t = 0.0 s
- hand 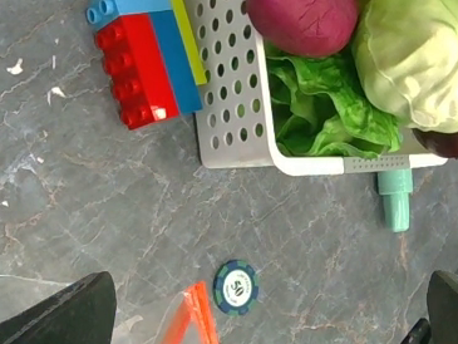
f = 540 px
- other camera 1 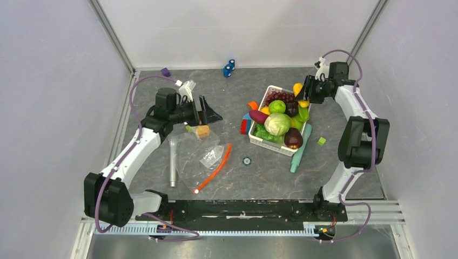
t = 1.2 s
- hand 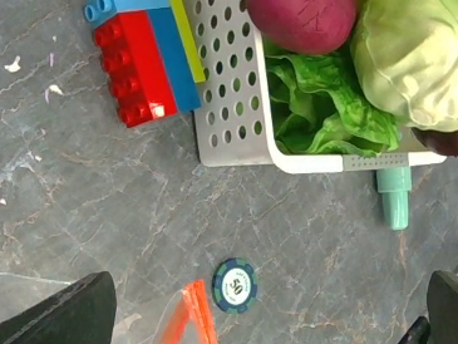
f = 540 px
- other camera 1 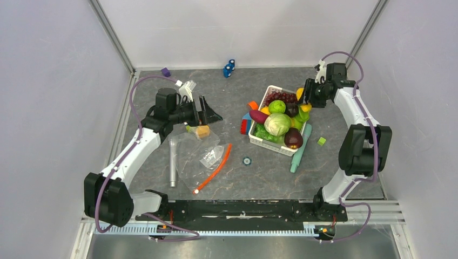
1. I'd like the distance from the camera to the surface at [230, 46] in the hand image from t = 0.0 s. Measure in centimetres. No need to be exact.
35
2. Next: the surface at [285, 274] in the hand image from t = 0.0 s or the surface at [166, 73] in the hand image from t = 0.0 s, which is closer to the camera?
surface at [166, 73] in the hand image from t = 0.0 s
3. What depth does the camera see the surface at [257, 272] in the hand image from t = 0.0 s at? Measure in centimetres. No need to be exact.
41
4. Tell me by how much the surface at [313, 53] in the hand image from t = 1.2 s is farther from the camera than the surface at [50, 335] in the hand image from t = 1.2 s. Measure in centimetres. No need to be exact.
21
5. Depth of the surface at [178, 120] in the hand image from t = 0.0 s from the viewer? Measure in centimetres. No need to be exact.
38
